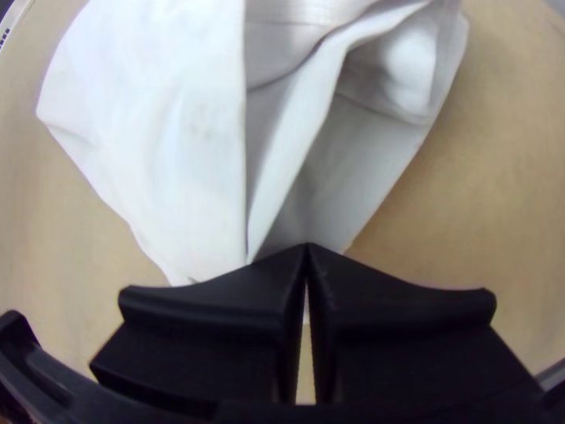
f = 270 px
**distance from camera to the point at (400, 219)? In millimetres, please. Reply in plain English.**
The point at (400, 219) has a depth from the camera of 138 mm.

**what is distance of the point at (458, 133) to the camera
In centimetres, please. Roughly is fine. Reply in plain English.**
The depth of the point at (458, 133) is 13 cm.

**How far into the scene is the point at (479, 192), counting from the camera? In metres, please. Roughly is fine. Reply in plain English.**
Seen from the camera, the point at (479, 192) lies at a depth of 0.13 m.

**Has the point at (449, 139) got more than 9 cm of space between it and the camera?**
yes

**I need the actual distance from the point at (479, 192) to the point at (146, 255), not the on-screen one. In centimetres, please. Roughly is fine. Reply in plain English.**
The straight-line distance between the point at (479, 192) and the point at (146, 255) is 21 cm.

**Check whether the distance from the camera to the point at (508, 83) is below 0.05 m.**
no

